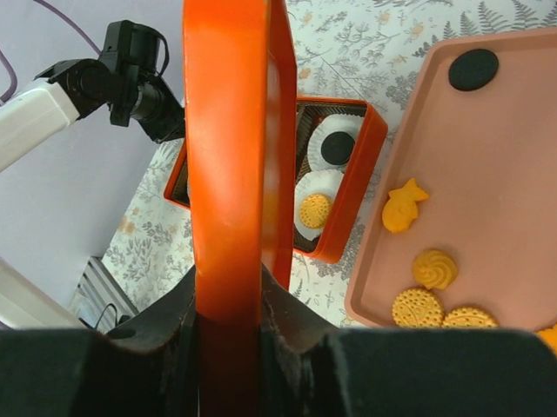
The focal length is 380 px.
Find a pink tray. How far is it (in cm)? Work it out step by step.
Pixel: (495, 148)
Edges: (471, 38), (471, 303)
Apparent span = 303 - 38 = 265 px
True span ≈ 28.3 cm
Depth = focal length * true span / apparent span = 380 * 28.3 / 265 = 40.6 cm
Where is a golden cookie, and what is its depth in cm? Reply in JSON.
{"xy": [416, 306], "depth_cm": 38.1}
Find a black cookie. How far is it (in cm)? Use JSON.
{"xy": [473, 71], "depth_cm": 40.1}
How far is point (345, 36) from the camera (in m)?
0.561
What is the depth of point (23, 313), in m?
0.460
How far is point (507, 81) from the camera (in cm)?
38.7
